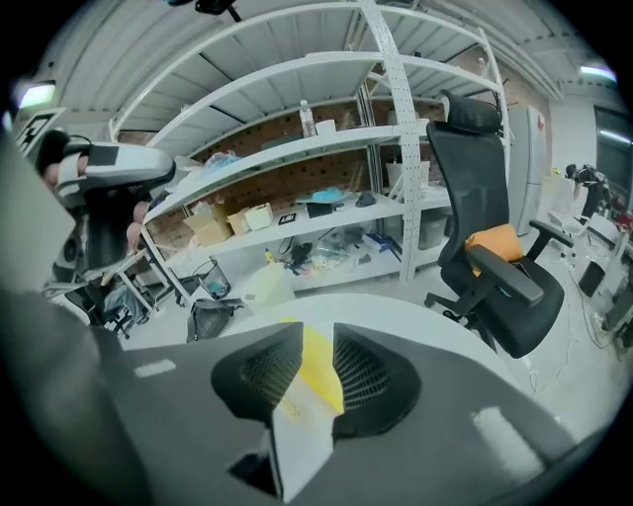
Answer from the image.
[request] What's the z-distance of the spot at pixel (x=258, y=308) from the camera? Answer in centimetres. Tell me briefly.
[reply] 71.6 cm.
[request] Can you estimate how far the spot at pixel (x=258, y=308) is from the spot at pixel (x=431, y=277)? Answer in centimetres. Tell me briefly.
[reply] 121.3 cm
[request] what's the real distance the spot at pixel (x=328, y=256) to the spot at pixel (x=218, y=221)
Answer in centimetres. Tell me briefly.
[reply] My estimate is 81.3 cm.
